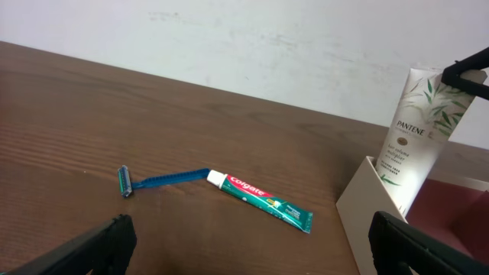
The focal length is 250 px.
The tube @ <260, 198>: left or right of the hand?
right
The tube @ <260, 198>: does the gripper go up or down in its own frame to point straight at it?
Down.
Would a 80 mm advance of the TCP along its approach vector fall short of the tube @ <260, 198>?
Yep.
